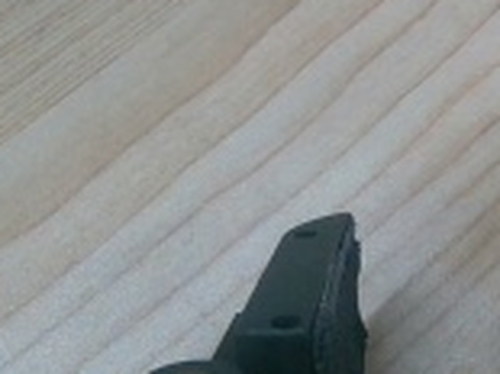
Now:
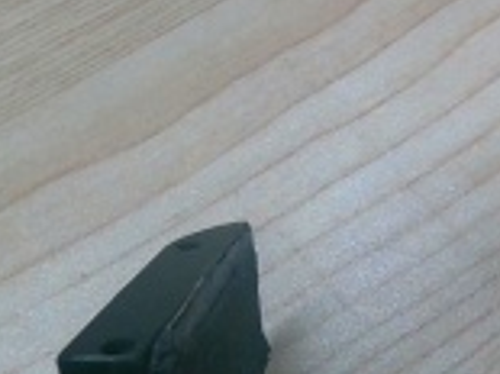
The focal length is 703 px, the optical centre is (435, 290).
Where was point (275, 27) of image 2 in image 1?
[164, 85]
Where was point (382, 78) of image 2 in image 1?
[275, 126]
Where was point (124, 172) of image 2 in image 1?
[26, 255]
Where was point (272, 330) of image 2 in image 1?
out of view
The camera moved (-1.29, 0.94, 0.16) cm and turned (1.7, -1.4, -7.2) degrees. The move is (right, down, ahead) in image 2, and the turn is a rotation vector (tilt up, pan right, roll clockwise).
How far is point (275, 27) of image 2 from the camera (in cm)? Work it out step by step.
Match in image 1: (164, 85)
Lens distortion: small
Corrected for the turn = (164, 85) rotated by (-1.7, 1.4, 7.2) degrees = (212, 78)
Disparity in x = 212 − 275 = -63 px
Pixels from centre = 212 − 435 = -223 px
Depth = (focal length × move right − pixels from centre × move ahead) ÷ disparity = (703 × (-1.29) − (-223) × 0.16) ÷ (-63) = (-906.87 − (-35.68)) ÷ (-63) = -871.19 ÷ (-63) = 13.8 cm
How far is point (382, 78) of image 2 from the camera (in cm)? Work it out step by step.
Match in image 1: (275, 126)
Lens distortion: small
Corrected for the turn = (275, 126) rotated by (-1.7, 1.4, 7.2) degrees = (314, 131)
Disparity in x = 314 − 382 = -68 px
Pixels from centre = 314 − 435 = -121 px
Depth = (focal length × move right − pixels from centre × move ahead) ÷ disparity = (703 × (-1.29) − (-121) × 0.16) ÷ (-68) = (-906.87 − (-19.36)) ÷ (-68) = -887.51 ÷ (-68) = 13.1 cm
